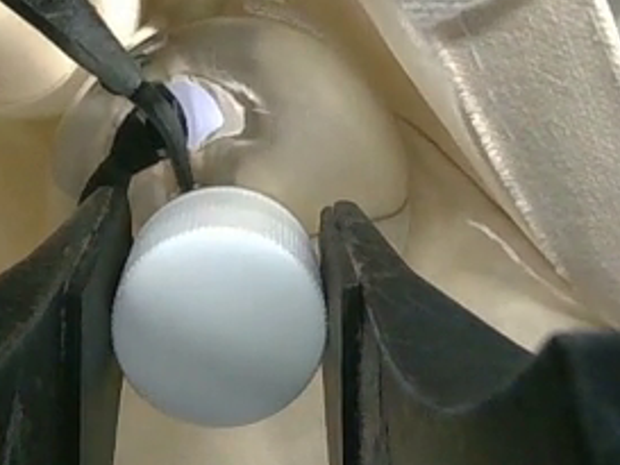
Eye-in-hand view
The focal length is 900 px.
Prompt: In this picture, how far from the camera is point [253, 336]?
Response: Roughly 12.5 cm.

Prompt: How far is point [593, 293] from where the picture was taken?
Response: Around 12.1 cm.

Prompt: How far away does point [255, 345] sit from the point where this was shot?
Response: Its depth is about 12.5 cm.

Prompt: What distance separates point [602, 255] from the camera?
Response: Approximately 11.4 cm.

